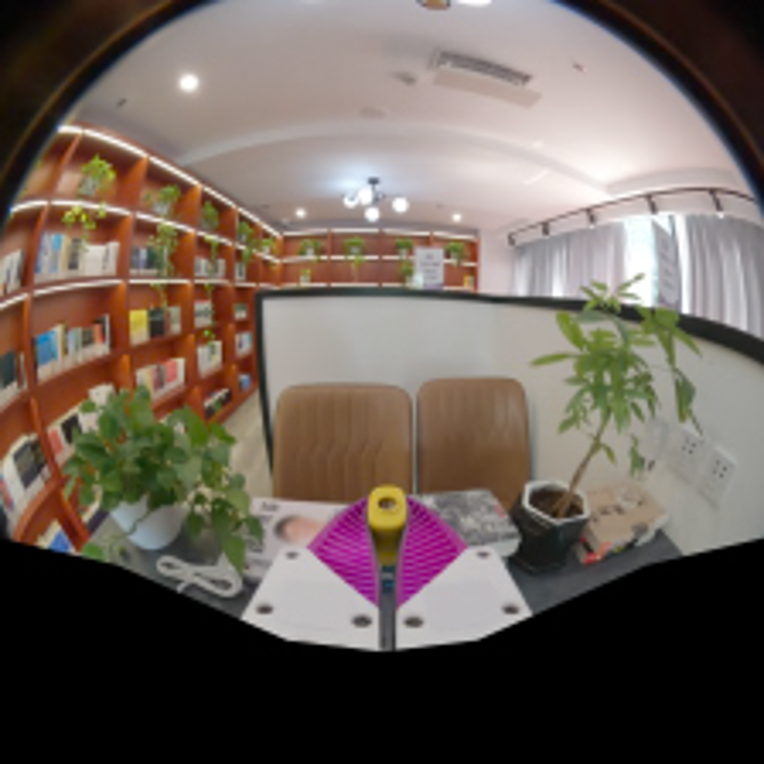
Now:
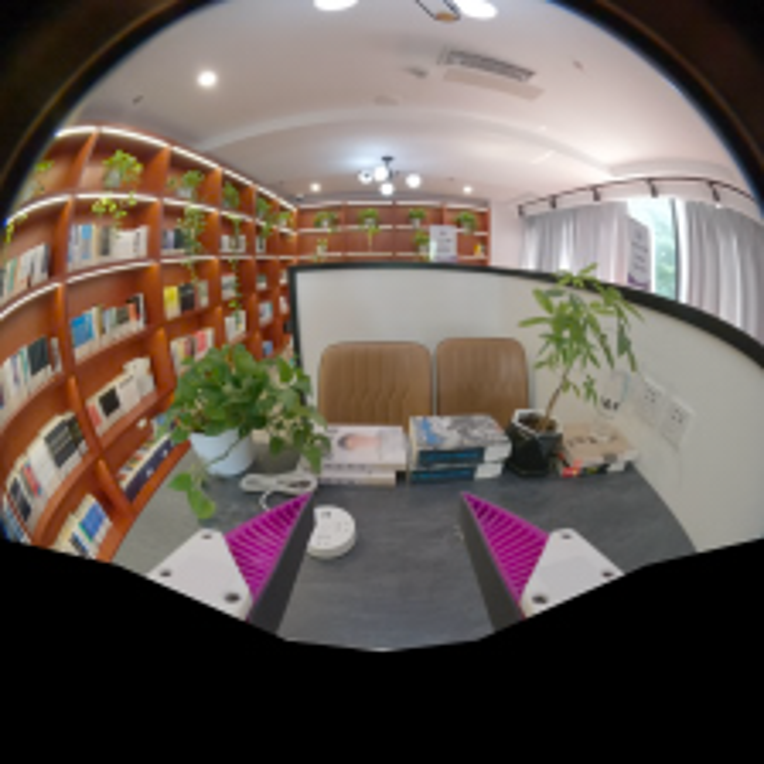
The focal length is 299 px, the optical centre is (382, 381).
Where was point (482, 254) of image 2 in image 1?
[471, 285]
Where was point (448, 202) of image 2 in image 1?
[436, 231]
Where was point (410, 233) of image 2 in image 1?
[397, 264]
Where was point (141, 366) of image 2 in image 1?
[104, 394]
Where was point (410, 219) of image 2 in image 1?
[397, 250]
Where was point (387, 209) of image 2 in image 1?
[373, 238]
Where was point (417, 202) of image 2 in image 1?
[404, 232]
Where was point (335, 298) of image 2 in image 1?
[306, 329]
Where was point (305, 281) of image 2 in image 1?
[272, 309]
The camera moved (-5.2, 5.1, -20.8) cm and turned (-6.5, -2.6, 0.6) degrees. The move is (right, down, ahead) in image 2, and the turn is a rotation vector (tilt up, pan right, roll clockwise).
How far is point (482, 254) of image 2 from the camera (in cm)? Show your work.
Same point in image 1: (471, 285)
Lens distortion: too large to triangulate
Estimated depth ≈ 443.9 cm
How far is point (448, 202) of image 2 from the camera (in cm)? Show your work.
Same point in image 1: (436, 231)
Lens distortion: too large to triangulate
Estimated depth ≈ 415.0 cm
